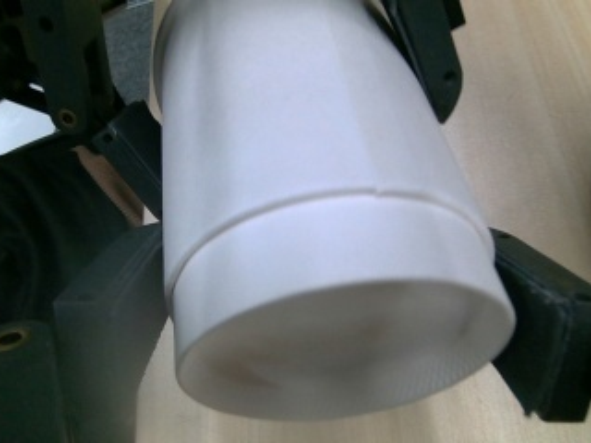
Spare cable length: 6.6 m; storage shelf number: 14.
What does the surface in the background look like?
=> It is a light, pale-brown surface that looks like wood.
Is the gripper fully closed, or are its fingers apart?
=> The gripper is open, with its fingers apart.
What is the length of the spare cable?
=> 6.6 m
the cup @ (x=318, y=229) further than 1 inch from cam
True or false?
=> True
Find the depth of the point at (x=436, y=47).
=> 3.6 inches
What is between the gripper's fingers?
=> A white paper cup
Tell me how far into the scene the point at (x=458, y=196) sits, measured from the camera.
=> 2.6 inches
